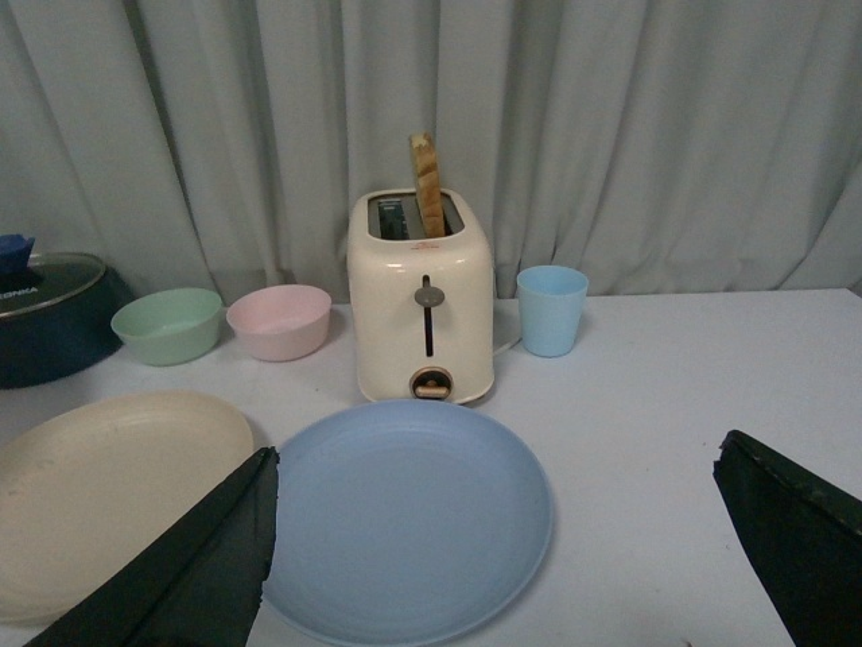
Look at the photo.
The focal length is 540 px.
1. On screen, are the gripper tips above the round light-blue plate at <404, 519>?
Yes.
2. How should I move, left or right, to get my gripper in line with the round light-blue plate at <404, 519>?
Left.
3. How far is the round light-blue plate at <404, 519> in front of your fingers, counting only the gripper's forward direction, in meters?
0.204 m.
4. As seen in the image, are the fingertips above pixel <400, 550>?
Yes.
